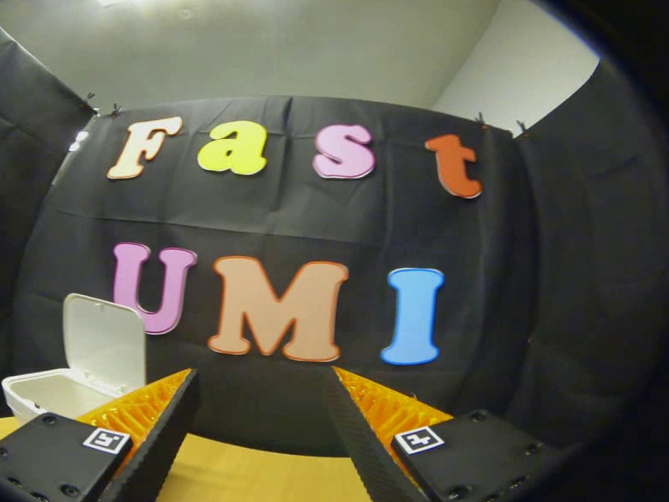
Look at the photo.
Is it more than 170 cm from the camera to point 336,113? no
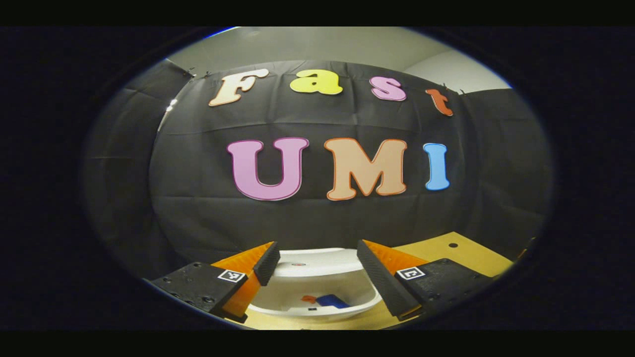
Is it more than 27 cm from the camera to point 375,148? yes
